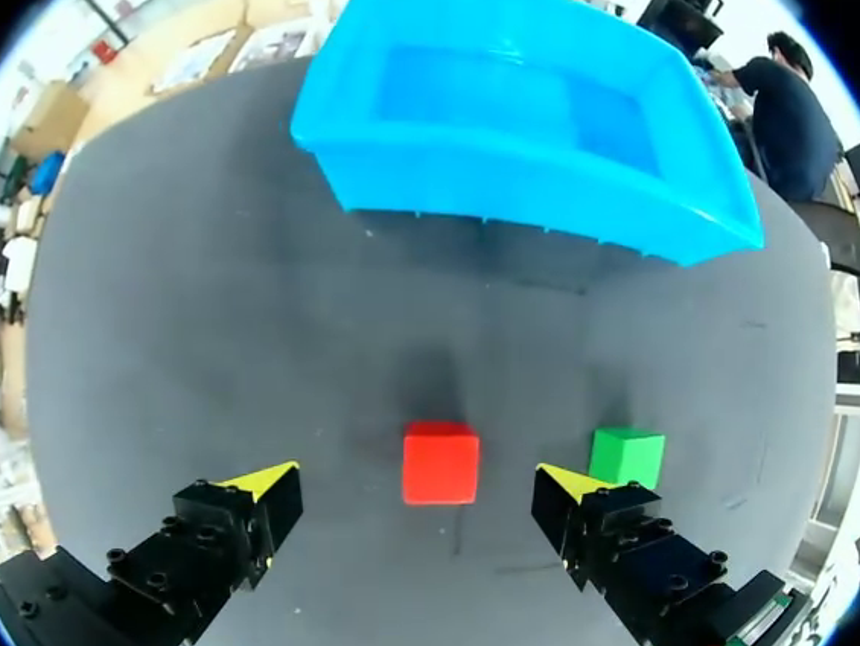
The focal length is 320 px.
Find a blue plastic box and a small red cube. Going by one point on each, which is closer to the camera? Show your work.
Blue plastic box: pixel (483, 98), depth ≈ 15.5 cm
Small red cube: pixel (439, 448), depth ≈ 12.2 cm
Depths: 12.2 < 15.5
Closer to the camera: small red cube
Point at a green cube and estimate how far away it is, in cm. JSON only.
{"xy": [627, 456], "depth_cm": 12.3}
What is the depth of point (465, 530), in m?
0.150
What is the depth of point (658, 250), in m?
0.143
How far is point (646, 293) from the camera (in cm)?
15.5
